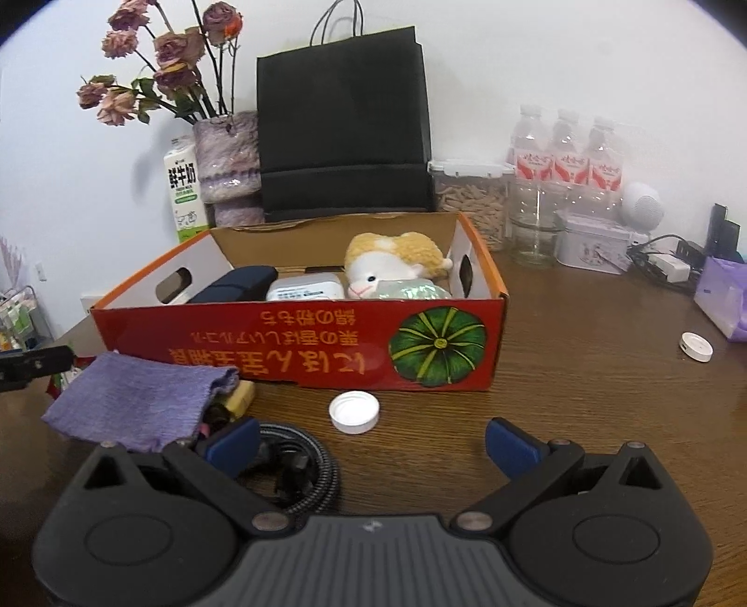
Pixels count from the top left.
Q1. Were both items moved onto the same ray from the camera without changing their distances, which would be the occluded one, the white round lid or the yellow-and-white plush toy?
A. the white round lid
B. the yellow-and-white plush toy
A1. B.

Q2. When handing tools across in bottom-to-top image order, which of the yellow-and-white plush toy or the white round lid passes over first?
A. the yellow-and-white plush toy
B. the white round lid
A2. B.

